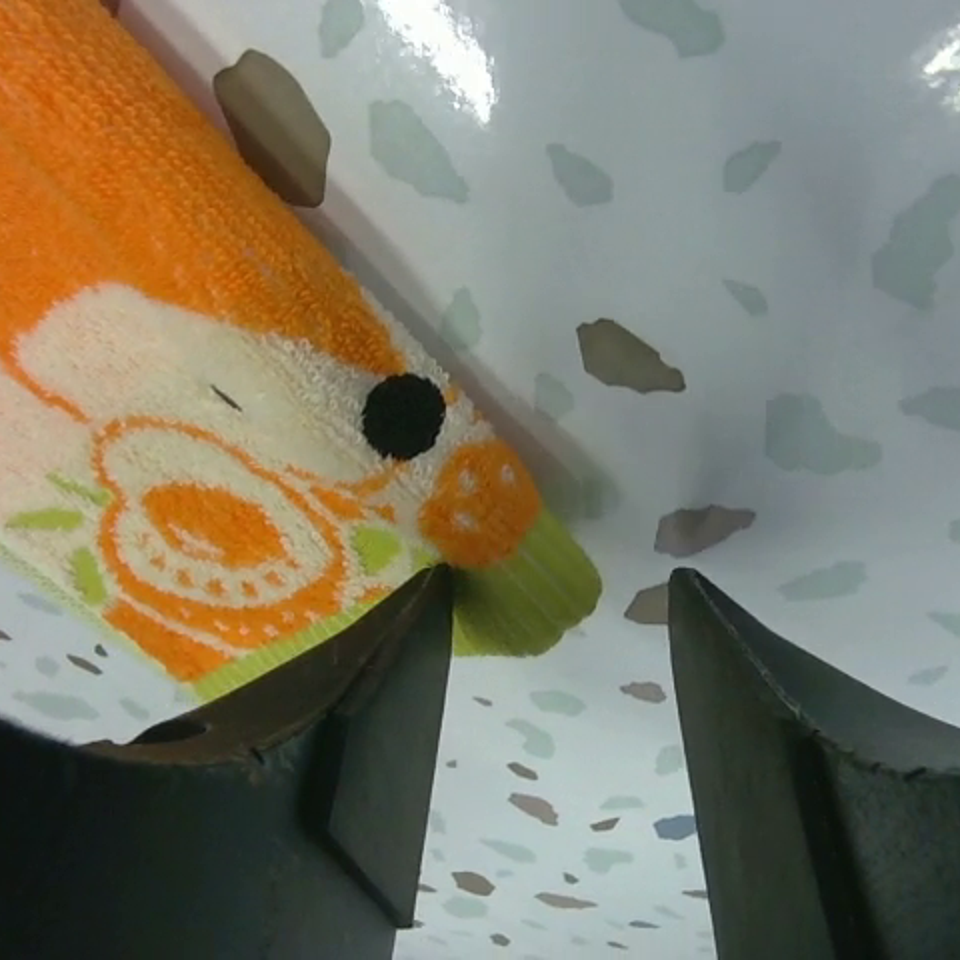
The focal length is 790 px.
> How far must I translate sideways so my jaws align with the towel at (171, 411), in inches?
It comes to 2.8 inches to the left.
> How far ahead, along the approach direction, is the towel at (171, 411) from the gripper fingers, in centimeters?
2.2 centimeters in the pointing direction.
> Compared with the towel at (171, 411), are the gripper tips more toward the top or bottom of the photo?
The gripper tips are nearer the bottom of the photo than the towel at (171, 411).
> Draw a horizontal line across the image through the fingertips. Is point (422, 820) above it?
No.
